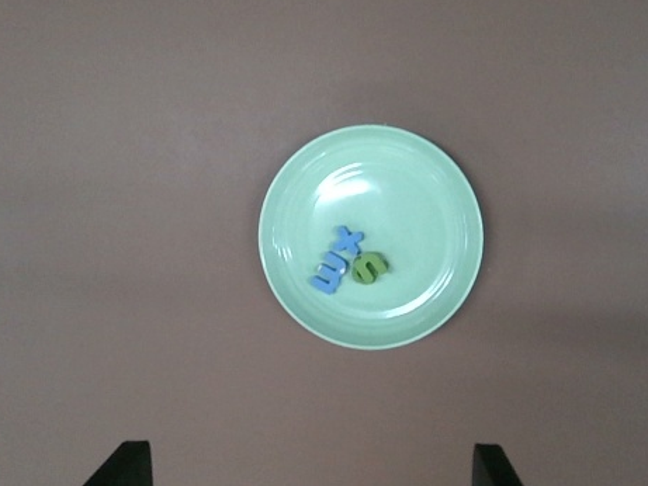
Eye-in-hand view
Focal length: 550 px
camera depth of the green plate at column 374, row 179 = 49.2 centimetres
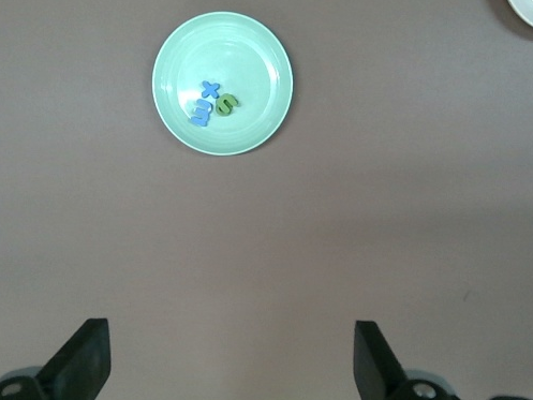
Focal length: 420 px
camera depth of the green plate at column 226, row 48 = 59.9 centimetres
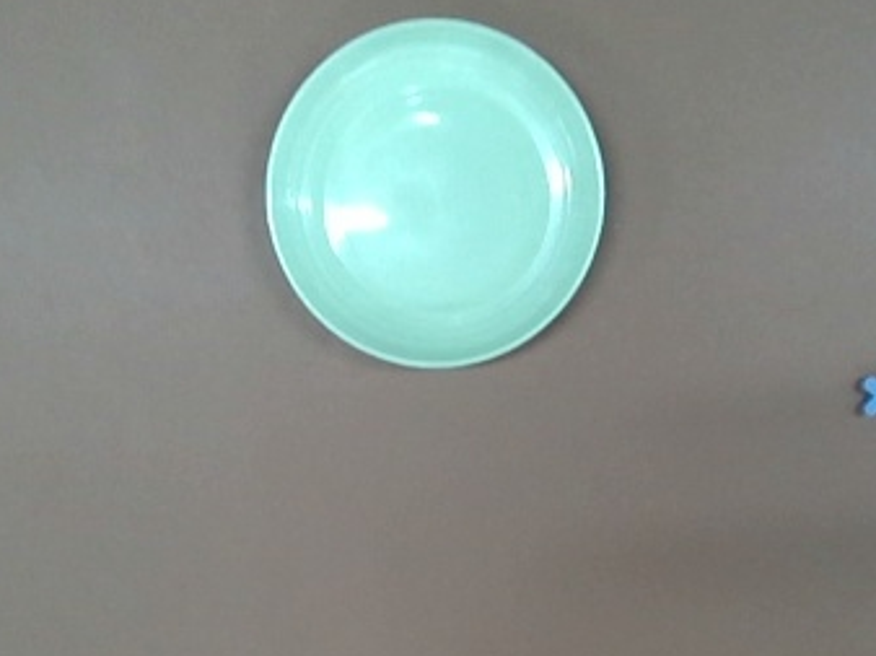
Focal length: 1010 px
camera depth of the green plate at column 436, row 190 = 61.0 centimetres
